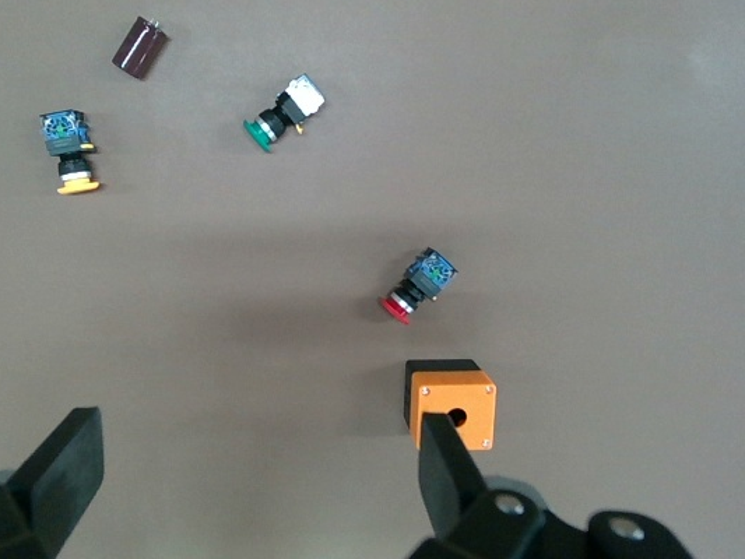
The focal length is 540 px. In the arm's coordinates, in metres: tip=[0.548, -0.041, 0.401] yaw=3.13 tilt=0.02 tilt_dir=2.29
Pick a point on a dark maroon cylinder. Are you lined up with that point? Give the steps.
Dark maroon cylinder: at (144, 42)
Spot straight below the gripper: (280, 231)
Error right in the picture ≈ -0.125 m
Error up in the picture ≈ 0.186 m
Picture right, in the arm's axes = (cos(yaw), sin(yaw)) = (cos(3.13), sin(3.13)) = (-1.000, 0.012)
Picture up, in the arm's axes = (-sin(yaw), cos(yaw)) = (-0.012, -1.000)
Move = error right × picture right + error up × picture up = -0.125 × (-1.000, 0.012) + 0.186 × (-0.012, -1.000) = (0.123, -0.188) m
Goal = tip + move = (0.548, -0.041) + (0.123, -0.188) = (0.671, -0.229) m
Distance to move = √(0.123² + (-0.188)²) = 0.225 m
Lined up (within 0.02 m)? 0.225 ≥ 0.02, so no
